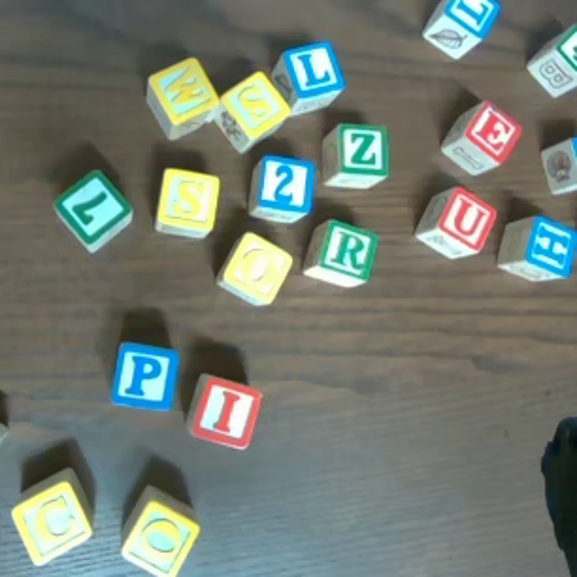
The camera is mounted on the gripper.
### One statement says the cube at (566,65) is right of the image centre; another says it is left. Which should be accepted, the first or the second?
The first

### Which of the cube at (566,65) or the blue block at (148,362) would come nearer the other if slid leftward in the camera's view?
The cube

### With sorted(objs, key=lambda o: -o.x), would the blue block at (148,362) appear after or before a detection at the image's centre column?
After

